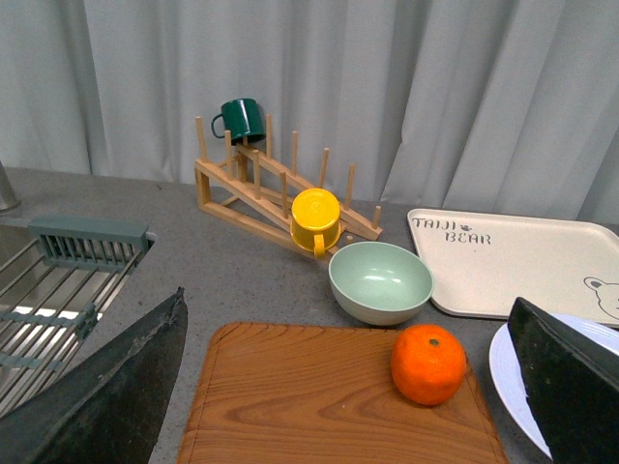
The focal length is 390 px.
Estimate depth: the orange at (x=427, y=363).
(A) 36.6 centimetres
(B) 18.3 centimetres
(A) 36.6 centimetres
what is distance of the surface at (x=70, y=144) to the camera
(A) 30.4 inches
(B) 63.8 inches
(A) 30.4 inches
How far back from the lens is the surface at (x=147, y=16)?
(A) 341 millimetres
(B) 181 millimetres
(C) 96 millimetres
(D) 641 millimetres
(D) 641 millimetres
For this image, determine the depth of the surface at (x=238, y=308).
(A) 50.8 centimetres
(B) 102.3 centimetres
(A) 50.8 centimetres
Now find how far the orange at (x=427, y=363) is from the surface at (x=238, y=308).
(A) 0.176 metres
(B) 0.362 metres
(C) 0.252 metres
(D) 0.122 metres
(C) 0.252 metres
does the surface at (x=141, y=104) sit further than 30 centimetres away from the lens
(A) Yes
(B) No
(A) Yes
